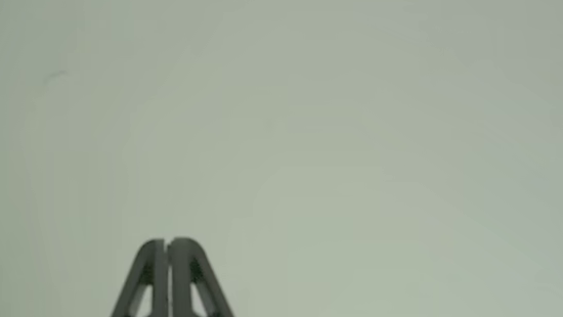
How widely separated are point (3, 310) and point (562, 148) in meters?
0.741

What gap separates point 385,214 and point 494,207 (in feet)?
0.441

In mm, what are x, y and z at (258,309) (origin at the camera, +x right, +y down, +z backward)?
(-30, 213, -704)

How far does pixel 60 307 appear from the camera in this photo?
2.106ft

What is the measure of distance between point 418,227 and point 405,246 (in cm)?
3.1

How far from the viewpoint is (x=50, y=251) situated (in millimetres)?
603

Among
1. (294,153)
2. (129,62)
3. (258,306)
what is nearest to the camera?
(129,62)

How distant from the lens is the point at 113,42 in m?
0.517

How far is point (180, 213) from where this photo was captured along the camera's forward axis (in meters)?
0.617

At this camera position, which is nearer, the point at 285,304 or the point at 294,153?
the point at 294,153

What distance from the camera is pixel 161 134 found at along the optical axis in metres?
0.569

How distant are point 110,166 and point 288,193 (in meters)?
0.220

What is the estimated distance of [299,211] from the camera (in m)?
0.648

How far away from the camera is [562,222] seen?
72.0 cm

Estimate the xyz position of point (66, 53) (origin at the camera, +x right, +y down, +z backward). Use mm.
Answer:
(-225, -114, -510)

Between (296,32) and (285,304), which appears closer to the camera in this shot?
(296,32)

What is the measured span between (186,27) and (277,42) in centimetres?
9.7

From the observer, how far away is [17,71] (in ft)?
1.658

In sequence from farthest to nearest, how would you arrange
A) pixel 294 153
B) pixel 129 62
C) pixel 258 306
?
pixel 258 306
pixel 294 153
pixel 129 62

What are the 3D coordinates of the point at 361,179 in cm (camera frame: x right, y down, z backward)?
(9.3, 2.7, -64.5)

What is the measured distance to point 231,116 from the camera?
57.7 cm

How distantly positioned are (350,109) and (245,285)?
0.881 ft
